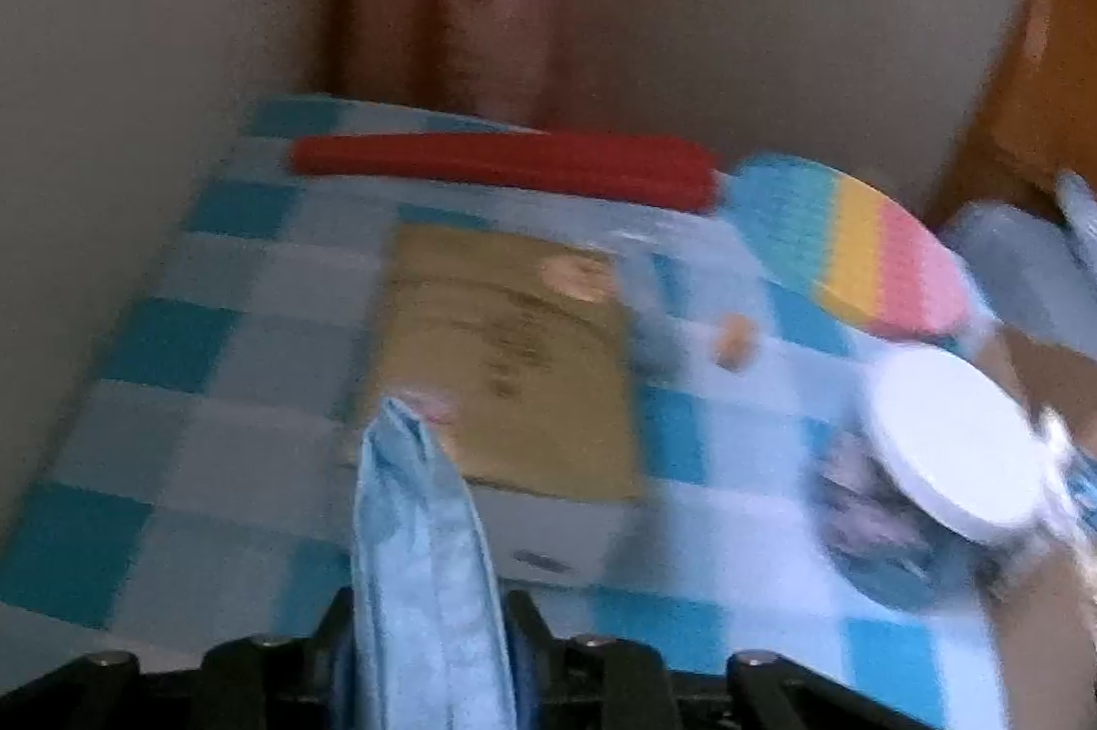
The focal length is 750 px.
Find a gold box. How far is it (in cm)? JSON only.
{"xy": [515, 359], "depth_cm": 25.6}
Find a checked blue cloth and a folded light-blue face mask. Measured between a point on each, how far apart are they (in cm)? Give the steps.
Checked blue cloth: pixel (165, 449), depth ≈ 29.0 cm
Folded light-blue face mask: pixel (420, 619), depth ≈ 12.6 cm
Offset across the image ≈ 11.0 cm
Depth offset = 29.0 - 12.6 = 16.4 cm
Total distance = sqrt(offset across the image^2 + depth offset^2) = sqrt(11.0^2 + 16.4^2) = 19.7 cm
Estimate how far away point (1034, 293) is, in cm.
75.7
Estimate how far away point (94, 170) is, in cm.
27.4
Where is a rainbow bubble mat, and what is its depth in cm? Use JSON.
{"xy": [846, 249], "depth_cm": 44.8}
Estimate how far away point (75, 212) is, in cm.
26.7
